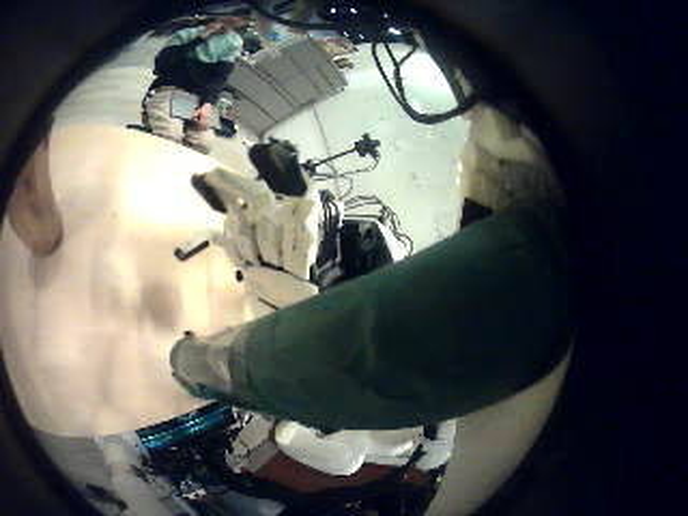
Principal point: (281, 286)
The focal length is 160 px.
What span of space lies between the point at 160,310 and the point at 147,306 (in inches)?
1.24

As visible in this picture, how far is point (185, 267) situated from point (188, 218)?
138 millimetres

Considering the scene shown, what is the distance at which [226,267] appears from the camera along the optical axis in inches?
18.63

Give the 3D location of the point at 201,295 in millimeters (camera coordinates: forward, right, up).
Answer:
(398, -220, -25)

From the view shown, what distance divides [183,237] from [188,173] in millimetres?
210

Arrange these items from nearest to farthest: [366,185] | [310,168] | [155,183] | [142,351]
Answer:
[142,351] < [155,183] < [310,168] < [366,185]

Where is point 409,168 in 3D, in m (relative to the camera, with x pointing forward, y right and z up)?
(0.748, 0.862, 0.808)

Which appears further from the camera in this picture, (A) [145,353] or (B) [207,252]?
(B) [207,252]

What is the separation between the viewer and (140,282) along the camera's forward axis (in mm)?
277

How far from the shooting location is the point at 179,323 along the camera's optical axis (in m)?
0.34

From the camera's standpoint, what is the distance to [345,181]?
1.08 m

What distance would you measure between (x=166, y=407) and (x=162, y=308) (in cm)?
24.5

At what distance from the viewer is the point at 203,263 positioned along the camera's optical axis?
41.0 cm

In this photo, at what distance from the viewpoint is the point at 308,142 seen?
1234 mm

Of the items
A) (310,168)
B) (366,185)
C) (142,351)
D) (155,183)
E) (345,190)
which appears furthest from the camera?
(345,190)

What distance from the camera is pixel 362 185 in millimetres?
986

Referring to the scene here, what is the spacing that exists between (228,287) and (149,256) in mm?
237

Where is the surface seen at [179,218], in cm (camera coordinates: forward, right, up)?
(35.7, -27.4, 17.9)

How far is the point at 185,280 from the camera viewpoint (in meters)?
0.37

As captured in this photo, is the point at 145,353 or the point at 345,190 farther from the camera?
the point at 345,190

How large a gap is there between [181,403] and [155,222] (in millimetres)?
452

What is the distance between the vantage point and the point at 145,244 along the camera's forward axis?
28.7 centimetres

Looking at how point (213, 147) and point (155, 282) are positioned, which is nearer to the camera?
point (155, 282)
